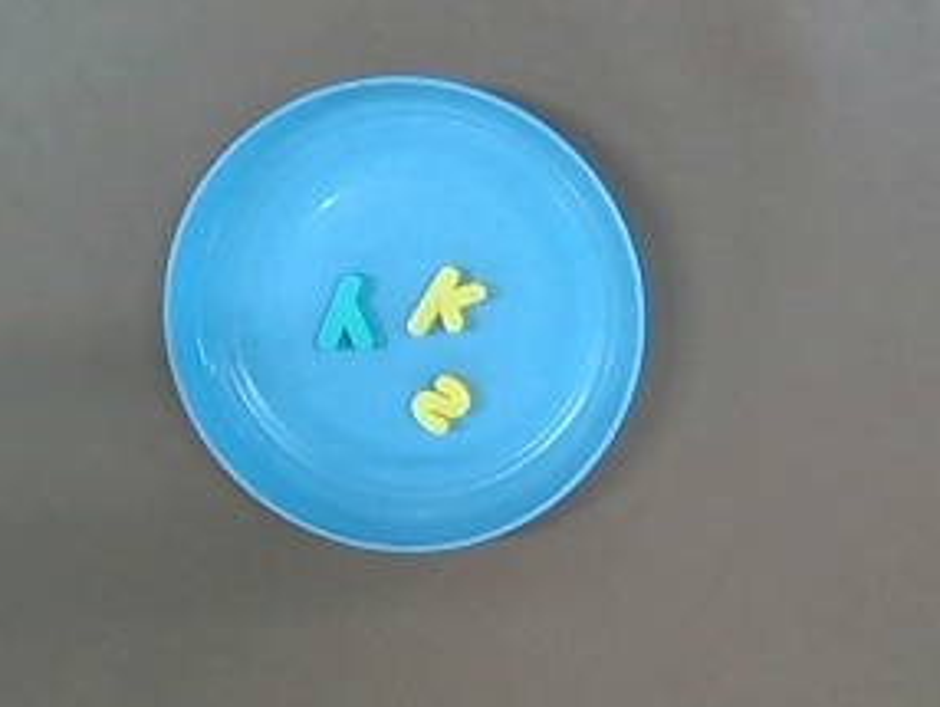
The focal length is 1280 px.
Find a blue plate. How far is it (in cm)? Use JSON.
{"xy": [323, 228], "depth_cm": 53.7}
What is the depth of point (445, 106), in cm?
52.3
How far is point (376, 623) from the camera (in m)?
0.565
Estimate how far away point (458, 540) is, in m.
0.536
